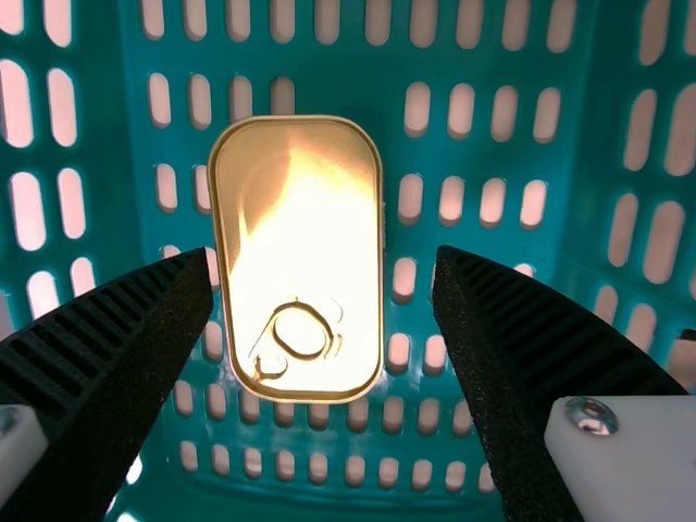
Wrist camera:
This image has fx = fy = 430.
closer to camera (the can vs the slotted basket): the can
